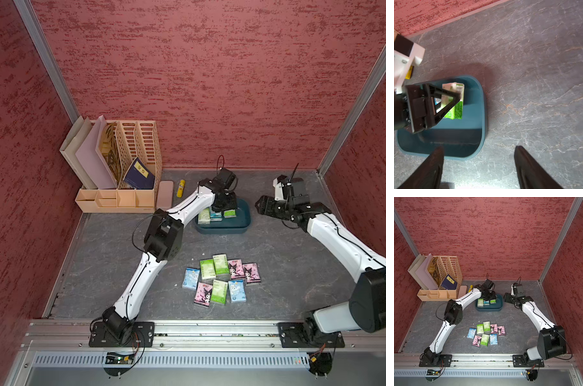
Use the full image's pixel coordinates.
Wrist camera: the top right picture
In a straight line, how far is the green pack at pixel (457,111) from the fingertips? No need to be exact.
About 14 centimetres straight-line.
